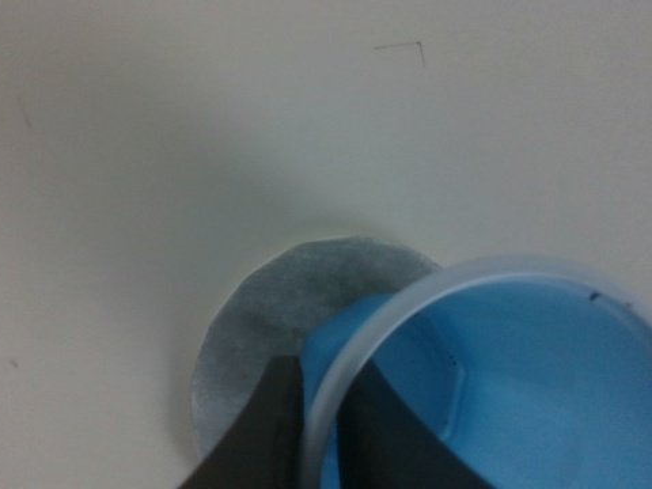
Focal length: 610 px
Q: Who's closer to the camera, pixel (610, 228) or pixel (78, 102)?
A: Pixel (78, 102).
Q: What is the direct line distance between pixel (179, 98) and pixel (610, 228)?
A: 0.142 m.
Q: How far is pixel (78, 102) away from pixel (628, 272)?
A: 0.177 m.
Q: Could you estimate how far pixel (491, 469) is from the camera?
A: 0.155 m.
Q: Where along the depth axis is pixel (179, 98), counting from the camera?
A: 0.176 m.
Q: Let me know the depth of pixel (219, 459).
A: 0.080 m.
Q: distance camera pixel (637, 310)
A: 0.193 m.
